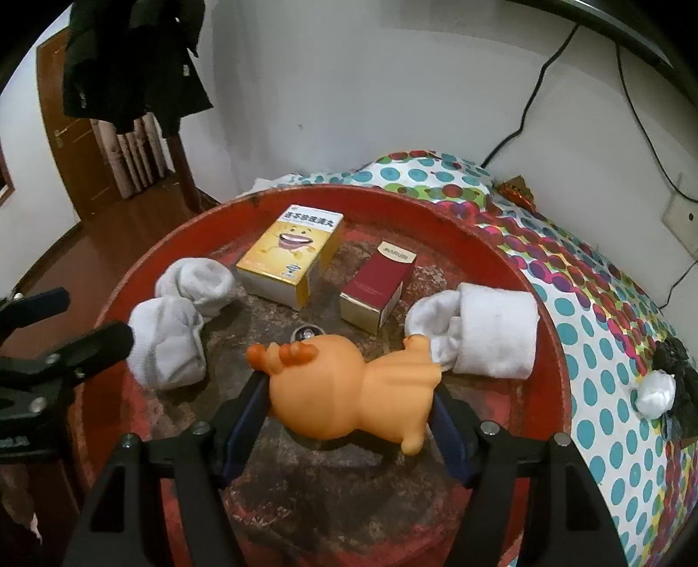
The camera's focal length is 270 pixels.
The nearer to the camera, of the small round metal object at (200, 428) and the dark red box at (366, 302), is the small round metal object.
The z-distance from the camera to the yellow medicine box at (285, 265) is 18.0 cm.
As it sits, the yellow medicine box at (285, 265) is 3.0 cm tall.
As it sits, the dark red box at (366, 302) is 2.8 cm tall.
